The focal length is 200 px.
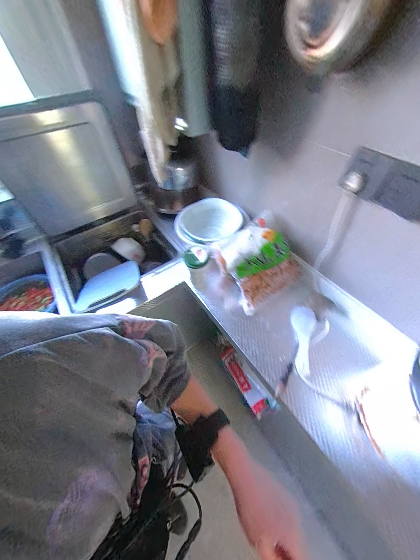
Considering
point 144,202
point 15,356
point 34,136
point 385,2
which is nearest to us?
point 15,356

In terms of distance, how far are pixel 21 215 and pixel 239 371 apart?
1.191 m

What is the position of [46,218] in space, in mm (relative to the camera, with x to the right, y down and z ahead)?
(-707, -268, 877)

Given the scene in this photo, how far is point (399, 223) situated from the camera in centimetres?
62.9

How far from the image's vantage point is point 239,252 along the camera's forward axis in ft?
2.007

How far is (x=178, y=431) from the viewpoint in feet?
1.078

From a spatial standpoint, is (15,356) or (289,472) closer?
(15,356)

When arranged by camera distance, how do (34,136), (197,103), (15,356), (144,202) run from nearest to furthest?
(15,356)
(197,103)
(34,136)
(144,202)

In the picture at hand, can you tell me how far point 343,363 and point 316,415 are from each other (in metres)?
0.163

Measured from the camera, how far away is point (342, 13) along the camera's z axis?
0.979ft

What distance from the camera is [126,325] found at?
0.230 meters

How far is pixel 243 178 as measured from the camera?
809mm

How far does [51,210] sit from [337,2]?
1048 mm

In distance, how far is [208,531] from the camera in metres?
0.935

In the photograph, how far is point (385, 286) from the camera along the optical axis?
0.701 meters

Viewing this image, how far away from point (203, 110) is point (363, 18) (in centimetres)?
33.6

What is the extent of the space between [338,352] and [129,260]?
899mm

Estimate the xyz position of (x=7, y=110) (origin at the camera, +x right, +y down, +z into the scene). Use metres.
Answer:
(-0.631, -0.529, 0.632)

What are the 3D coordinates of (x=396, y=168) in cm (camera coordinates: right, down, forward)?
(36.5, -21.8, 39.7)

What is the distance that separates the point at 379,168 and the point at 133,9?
575mm

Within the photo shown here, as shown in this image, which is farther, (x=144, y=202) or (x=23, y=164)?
(x=144, y=202)

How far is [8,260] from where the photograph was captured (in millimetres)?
839

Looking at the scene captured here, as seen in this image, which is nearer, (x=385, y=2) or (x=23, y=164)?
(x=385, y=2)
